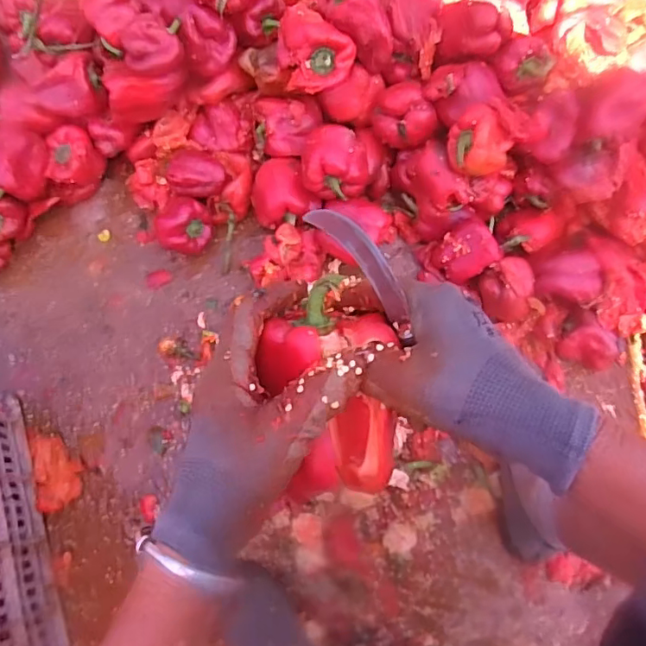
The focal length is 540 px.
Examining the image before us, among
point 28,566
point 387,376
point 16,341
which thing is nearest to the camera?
point 387,376

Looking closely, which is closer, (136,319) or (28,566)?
(28,566)

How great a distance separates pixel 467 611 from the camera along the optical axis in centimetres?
70.2

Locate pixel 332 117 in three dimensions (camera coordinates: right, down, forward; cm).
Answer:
(1.3, -30.3, 79.5)

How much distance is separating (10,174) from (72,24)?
0.227 meters

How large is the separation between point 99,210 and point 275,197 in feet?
0.968

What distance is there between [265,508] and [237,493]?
1.6 centimetres

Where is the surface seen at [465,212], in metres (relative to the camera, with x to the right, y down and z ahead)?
(0.208, -0.160, 0.785)

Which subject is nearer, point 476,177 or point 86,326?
point 476,177

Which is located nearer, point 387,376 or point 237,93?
point 387,376

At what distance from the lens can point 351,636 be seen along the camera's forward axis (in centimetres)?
66.0

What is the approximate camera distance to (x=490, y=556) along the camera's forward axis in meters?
0.718

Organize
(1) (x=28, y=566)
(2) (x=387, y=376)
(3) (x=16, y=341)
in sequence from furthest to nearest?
(3) (x=16, y=341), (1) (x=28, y=566), (2) (x=387, y=376)

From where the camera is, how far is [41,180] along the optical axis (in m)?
0.776

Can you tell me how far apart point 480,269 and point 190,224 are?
418mm

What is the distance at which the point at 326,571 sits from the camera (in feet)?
2.273

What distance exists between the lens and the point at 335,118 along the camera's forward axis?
793 millimetres

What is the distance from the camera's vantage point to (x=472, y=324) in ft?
0.947

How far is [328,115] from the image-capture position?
79.0 centimetres

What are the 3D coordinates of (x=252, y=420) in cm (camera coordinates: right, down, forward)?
(-3.7, 5.1, 28.2)

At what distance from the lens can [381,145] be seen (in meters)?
0.789

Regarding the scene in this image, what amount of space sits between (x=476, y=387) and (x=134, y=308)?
0.646 meters

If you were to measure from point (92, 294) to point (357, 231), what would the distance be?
635 millimetres
